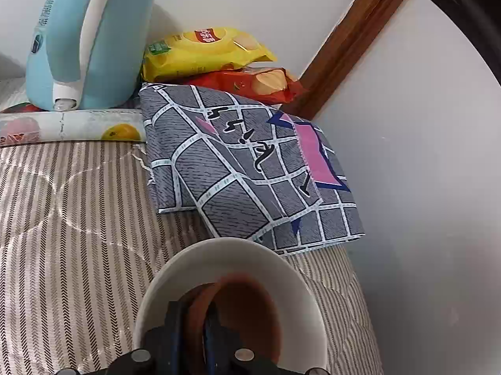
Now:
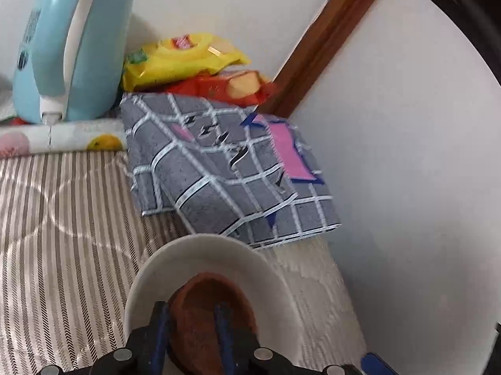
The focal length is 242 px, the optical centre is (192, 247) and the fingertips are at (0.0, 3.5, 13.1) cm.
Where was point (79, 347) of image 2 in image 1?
[81, 356]
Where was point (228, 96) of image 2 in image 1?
[253, 92]
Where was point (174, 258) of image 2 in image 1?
[195, 263]
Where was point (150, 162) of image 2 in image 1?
[170, 156]
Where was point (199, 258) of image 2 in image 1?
[224, 262]
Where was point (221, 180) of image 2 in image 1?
[247, 178]
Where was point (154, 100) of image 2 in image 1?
[176, 90]
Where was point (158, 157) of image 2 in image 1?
[180, 150]
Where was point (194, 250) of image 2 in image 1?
[218, 254]
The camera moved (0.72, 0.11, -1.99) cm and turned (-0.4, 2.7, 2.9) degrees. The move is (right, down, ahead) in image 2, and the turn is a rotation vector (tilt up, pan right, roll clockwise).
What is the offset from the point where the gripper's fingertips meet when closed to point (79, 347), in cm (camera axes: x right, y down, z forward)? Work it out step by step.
Match in image 1: (81, 356)
Lens distortion: too large to triangulate
Depth by eye ≈ 15.0 cm
Right of the camera ≈ -8.1 cm
Down from the camera ≈ 7.2 cm
From the fingertips = (right, down, depth) - fingertips = (-8.1, 7.2, 15.0) - (0.0, 3.5, 13.1) = (-8.1, 3.7, 1.9) cm
Would the fingertips close on that exact spot? no
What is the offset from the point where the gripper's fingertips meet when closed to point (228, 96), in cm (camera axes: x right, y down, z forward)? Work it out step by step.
Match in image 1: (253, 92)
Lens distortion: too large to triangulate
Depth by eye ≈ 25.7 cm
Right of the camera ≈ 4.5 cm
Down from the camera ≈ -19.0 cm
From the fingertips = (right, down, depth) - fingertips = (4.5, -19.0, 25.7) - (0.0, 3.5, 13.1) = (4.5, -22.5, 12.6) cm
Would the fingertips close on that exact spot? no
